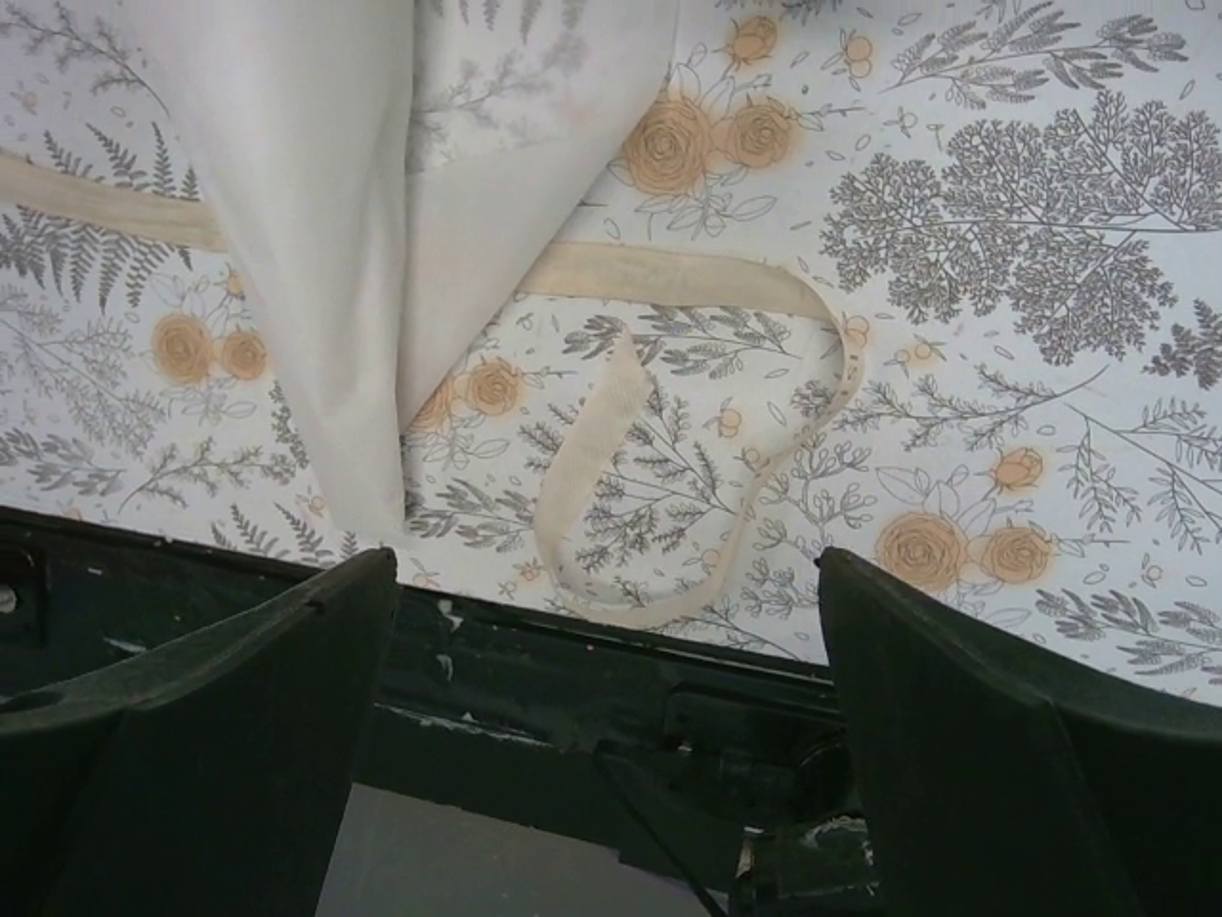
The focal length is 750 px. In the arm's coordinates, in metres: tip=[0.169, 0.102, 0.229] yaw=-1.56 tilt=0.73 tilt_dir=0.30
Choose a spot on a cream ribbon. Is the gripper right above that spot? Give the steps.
Cream ribbon: at (569, 268)
Spot straight below the gripper: (722, 429)
Offset right in the picture ≈ -0.074 m
Offset up in the picture ≈ 0.075 m
Picture right, in the arm's axes = (cos(yaw), sin(yaw)) = (cos(-1.56), sin(-1.56)) = (0.011, -1.000)
Picture up, in the arm's axes = (-sin(yaw), cos(yaw)) = (1.000, 0.011)
Move = offset right × picture right + offset up × picture up = -0.074 × (0.011, -1.000) + 0.075 × (1.000, 0.011) = (0.074, 0.075) m
Target = tip + move = (0.169, 0.102) + (0.074, 0.075) = (0.243, 0.177) m
Length of the move = √(0.074² + 0.075²) = 0.105 m
Lined up (within 0.02 m)? 0.105 ≥ 0.02, so no
